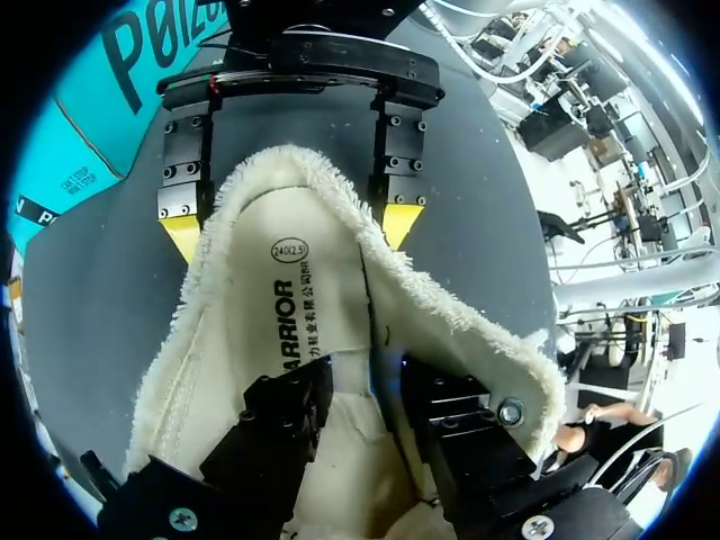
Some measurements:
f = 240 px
Subtracting the depth of pixel (185, 213) from that of the insole at (293, 326) gives four centimetres.
Pixel (322, 82) appears at a camera distance of eight centimetres.
The distance from the camera to pixel (227, 187) is eight centimetres.
The distance of the insole at (293, 326) from pixel (486, 143) is about twenty-four centimetres.
The distance separating pixel (322, 82) and pixel (185, 213) is roughly eight centimetres.
Comparing pixel (538, 107) with pixel (486, 143), the object at greater depth is pixel (538, 107).
The real-world distance between pixel (538, 107) and pixel (306, 276) is approximately two hundred twenty-eight centimetres.
